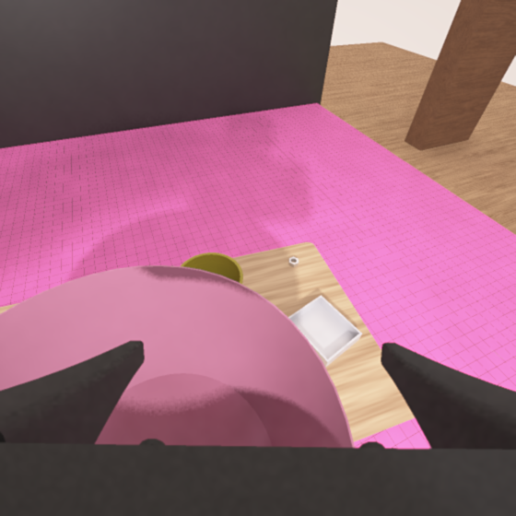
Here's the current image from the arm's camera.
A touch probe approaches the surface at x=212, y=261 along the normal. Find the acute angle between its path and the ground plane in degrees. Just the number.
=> 7
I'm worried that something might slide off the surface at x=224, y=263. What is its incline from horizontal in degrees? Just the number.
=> 82
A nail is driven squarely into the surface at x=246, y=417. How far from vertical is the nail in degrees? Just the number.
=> 0
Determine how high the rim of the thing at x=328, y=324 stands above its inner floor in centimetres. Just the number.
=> 1.3
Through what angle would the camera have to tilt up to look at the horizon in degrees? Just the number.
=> 47
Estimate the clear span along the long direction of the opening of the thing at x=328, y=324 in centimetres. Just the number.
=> 6.1
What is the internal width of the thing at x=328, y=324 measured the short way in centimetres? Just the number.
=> 5.1
